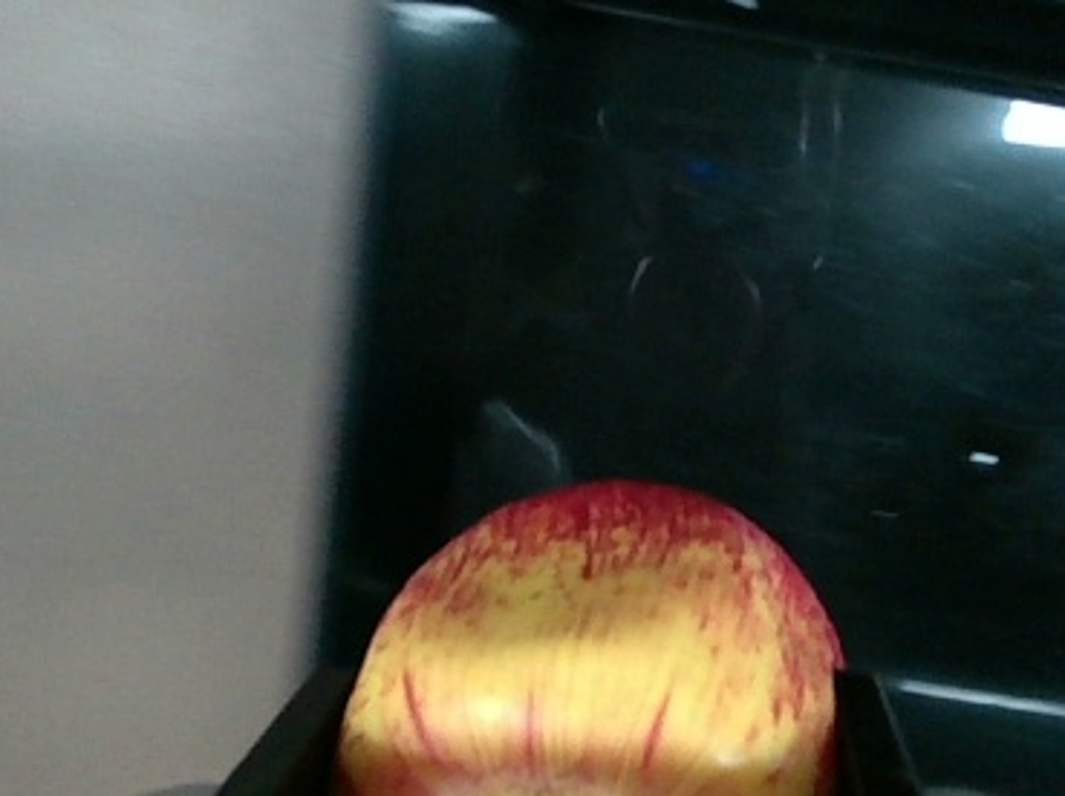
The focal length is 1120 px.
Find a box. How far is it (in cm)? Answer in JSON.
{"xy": [971, 353], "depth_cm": 31.5}
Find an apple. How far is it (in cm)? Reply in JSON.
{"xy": [587, 742], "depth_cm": 12.9}
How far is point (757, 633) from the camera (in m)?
0.141
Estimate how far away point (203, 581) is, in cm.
34.2
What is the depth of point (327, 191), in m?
0.318
